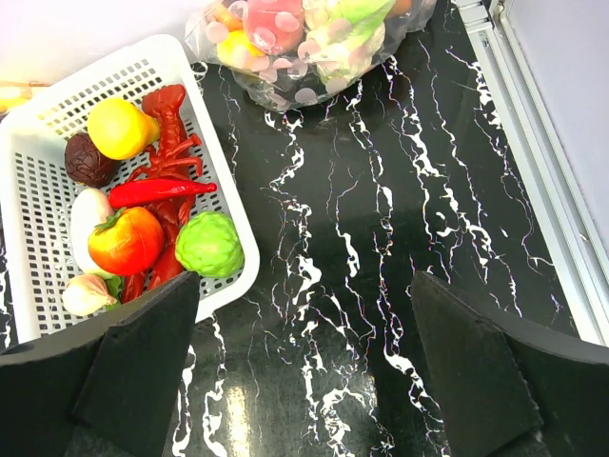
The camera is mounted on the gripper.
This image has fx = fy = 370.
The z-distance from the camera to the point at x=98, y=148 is 18.1 inches.
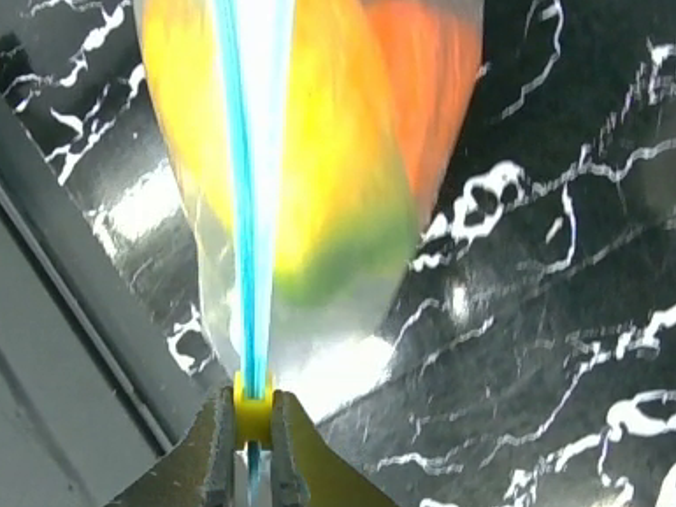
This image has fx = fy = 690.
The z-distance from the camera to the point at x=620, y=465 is 13.6 inches.
